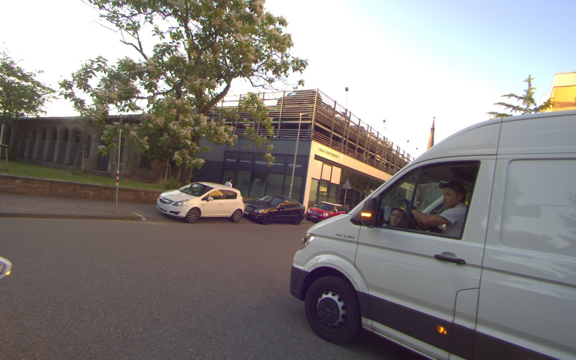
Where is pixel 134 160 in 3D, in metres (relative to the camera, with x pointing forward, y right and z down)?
(27.56, -14.45, -2.49)

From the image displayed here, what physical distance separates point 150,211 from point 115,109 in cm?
403

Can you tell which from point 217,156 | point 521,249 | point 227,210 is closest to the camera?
point 521,249

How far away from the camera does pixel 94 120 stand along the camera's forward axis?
377 inches

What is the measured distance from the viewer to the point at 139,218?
1026 centimetres

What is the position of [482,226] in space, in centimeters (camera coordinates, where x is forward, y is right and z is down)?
(256, 167, 32)

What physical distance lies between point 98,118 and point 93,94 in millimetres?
1068

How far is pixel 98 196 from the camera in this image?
12191 millimetres

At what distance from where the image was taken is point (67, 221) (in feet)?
27.4

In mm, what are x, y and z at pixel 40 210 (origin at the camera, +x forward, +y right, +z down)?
(8727, -7317, 636)

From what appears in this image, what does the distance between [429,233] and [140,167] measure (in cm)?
3373

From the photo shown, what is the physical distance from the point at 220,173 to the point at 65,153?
67.2 feet

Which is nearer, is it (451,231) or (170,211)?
(451,231)

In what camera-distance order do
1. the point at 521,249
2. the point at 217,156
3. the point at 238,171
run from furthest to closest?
the point at 238,171 → the point at 217,156 → the point at 521,249

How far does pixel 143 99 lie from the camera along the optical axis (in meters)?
11.8

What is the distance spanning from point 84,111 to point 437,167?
1259cm

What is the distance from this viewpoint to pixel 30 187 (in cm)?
1045

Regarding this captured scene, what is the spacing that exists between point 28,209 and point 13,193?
258cm

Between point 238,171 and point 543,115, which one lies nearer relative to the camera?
point 543,115

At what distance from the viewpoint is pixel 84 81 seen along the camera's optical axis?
10.8 m

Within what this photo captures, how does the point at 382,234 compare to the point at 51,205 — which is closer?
the point at 382,234

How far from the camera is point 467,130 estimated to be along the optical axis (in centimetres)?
282

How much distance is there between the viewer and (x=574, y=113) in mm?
2333
